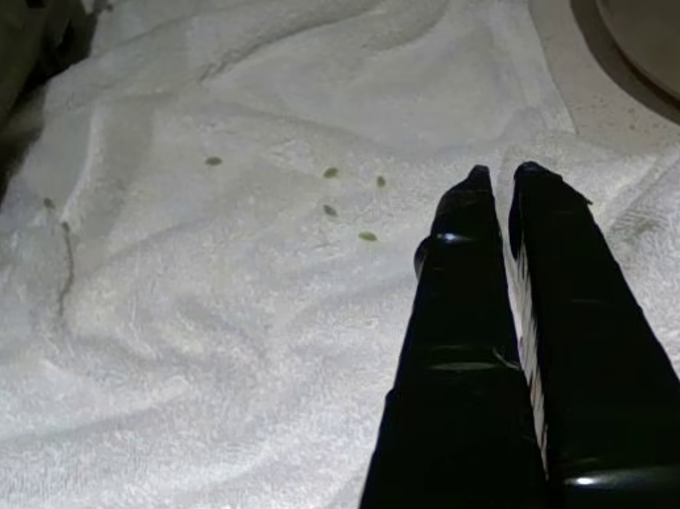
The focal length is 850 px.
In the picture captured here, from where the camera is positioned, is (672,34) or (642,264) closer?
(642,264)

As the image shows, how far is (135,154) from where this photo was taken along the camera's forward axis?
1.485ft

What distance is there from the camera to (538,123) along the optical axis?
1.454 ft

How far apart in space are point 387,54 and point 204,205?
153 mm

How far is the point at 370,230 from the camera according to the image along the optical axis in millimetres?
402

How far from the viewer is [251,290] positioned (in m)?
0.386

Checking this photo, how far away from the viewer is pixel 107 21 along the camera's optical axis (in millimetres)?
533

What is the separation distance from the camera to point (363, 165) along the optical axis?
1.407 feet

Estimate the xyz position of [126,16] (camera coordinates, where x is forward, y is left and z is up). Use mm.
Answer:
(531, 125, 143)

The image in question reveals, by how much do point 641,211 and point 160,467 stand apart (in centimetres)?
20.6

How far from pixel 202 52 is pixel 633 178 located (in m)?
0.265

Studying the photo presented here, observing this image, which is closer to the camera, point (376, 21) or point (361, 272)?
point (361, 272)

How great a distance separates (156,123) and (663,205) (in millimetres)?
277

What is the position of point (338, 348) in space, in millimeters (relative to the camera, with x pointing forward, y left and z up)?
(361, -1, -39)

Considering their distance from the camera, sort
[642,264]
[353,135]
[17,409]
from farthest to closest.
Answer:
[353,135] → [17,409] → [642,264]

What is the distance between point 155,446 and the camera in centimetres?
34.6

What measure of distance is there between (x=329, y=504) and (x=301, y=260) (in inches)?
4.58

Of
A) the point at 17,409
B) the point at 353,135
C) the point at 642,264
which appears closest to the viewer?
the point at 642,264

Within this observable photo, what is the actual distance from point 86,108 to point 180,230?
0.109m

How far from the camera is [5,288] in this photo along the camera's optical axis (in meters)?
0.399

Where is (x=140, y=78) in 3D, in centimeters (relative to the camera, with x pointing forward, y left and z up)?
(48.8, 10.7, 9.7)

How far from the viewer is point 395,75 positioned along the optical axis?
0.488 meters
